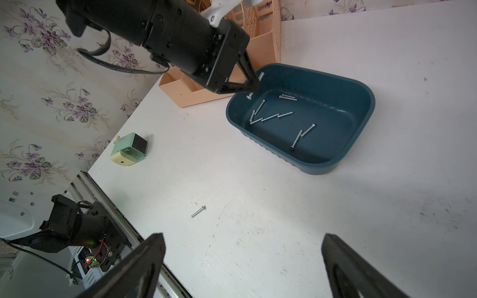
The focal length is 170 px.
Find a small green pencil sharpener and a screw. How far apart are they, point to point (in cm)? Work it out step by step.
Small green pencil sharpener: at (128, 152), depth ≈ 46.9 cm
Screw: at (298, 135), depth ≈ 33.3 cm
Gap across the image ≈ 43.1 cm
Depth gap = 46.9 − 33.3 = 13.6 cm
Straight-line distance = √(gap across the image² + depth gap²) = √(43.1² + 13.6²) = 45.2 cm
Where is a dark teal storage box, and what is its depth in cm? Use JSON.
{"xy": [335, 103], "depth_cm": 32.7}
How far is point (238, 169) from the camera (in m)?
0.359
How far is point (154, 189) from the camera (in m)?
0.427
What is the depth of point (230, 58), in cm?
17.9
